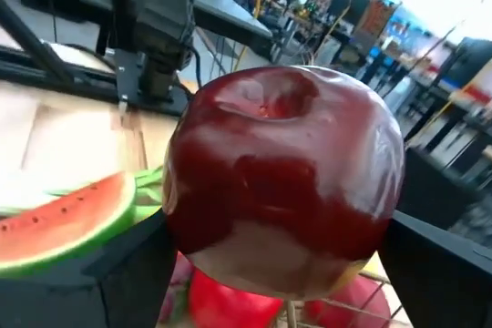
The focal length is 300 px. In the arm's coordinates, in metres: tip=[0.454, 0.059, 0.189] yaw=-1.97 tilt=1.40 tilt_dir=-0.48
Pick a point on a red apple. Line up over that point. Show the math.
Red apple: pixel (330, 315)
Where the gripper would land: (281, 216)
Gap right in the picture ≈ 0.124 m
Gap up in the picture ≈ 0.070 m (measured in the arm's xy plane; from this camera angle, the point appears below the landing spot)
Picture right, in the arm's axes = (cos(yaw), sin(yaw)) = (cos(-1.97), sin(-1.97)) = (-0.389, -0.921)
Picture up, in the arm's axes = (-sin(yaw), cos(yaw)) = (0.921, -0.389)
Move = gap right × picture right + gap up × picture up = 0.124 × (-0.389, -0.921) + 0.070 × (0.921, -0.389) = (0.016, -0.141) m
Target = tip + move = (0.454, 0.059) + (0.016, -0.141) = (0.470, -0.082) m
Distance to move = √(0.016² + (-0.141)²) = 0.142 m
Lined up before moving (within 0.02 m)? 0.142 ≥ 0.02, so no
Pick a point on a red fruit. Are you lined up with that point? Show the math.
Red fruit: pixel (285, 156)
Where the gripper would land: (281, 216)
Gap right in the picture ≈ -0.018 m
Gap up in the picture ≈ -0.023 m (measured in the arm's xy plane; from this camera angle, the point appears above the landing spot)
Picture right, in the arm's axes = (cos(yaw), sin(yaw)) = (cos(-1.97), sin(-1.97)) = (-0.389, -0.921)
Picture up, in the arm's axes = (-sin(yaw), cos(yaw)) = (0.921, -0.389)
Move = gap right × picture right + gap up × picture up = -0.018 × (-0.389, -0.921) + (-0.023) × (0.921, -0.389) = (-0.014, 0.026) m
Target = tip + move = (0.454, 0.059) + (-0.014, 0.026) = (0.440, 0.085) m
Distance to move = √((-0.014)² + 0.026²) = 0.030 m
Lined up (within 0.02 m)? 0.030 ≥ 0.02, so no
